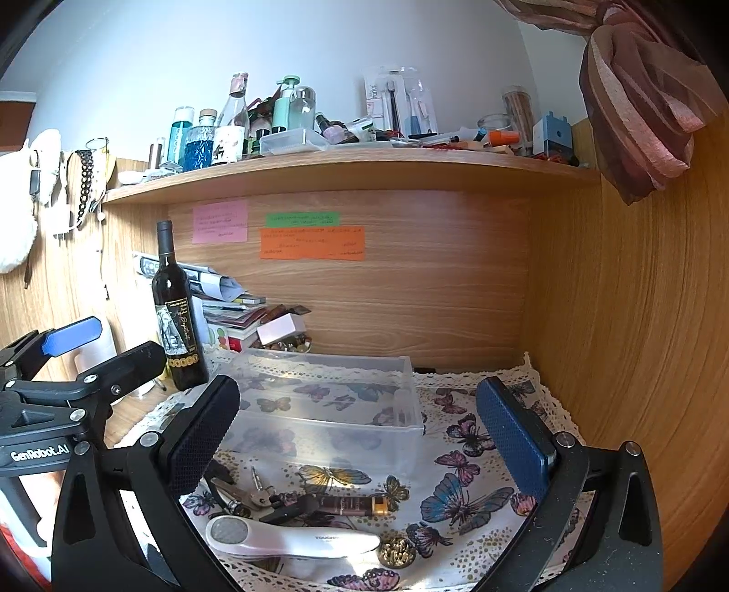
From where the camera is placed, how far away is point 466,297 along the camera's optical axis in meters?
0.494

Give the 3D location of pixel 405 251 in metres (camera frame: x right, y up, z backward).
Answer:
(0.084, 0.090, -0.491)

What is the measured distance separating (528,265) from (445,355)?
0.238m

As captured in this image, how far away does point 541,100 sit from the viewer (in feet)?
1.182

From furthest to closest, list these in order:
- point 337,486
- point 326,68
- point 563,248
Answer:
point 326,68 → point 563,248 → point 337,486

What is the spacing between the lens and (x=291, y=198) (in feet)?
1.612

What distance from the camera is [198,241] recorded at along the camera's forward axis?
539 millimetres

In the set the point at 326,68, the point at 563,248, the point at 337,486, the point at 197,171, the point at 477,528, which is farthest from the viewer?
the point at 326,68

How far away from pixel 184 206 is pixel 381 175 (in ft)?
1.517

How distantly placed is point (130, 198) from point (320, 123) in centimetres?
35.0

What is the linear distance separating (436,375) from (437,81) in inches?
22.17

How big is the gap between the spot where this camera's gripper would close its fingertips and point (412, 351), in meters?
0.421

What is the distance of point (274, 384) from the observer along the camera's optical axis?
17.69 inches

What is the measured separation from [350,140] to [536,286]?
384 mm

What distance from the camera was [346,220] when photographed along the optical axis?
490 millimetres

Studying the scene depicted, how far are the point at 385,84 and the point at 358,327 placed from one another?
455mm

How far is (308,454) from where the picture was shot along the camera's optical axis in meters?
0.276

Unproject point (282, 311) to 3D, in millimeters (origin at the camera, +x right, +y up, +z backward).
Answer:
(-137, -17, -499)

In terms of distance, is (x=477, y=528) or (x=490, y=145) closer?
(x=477, y=528)

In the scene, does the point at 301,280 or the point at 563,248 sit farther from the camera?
the point at 301,280

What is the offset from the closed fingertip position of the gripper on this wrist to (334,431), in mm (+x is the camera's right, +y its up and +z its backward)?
(-24, -91, -129)

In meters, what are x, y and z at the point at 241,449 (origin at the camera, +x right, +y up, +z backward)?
(-0.140, -0.177, -0.285)

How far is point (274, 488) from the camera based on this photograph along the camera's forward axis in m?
0.243

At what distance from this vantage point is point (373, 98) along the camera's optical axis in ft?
1.279

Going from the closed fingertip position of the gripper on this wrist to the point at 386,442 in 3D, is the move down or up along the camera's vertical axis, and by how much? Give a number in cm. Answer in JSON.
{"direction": "down", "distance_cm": 10.5}

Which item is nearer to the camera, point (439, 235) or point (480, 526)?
point (480, 526)

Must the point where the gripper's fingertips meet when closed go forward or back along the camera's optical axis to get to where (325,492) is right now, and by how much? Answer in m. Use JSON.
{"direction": "forward", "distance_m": 0.115}
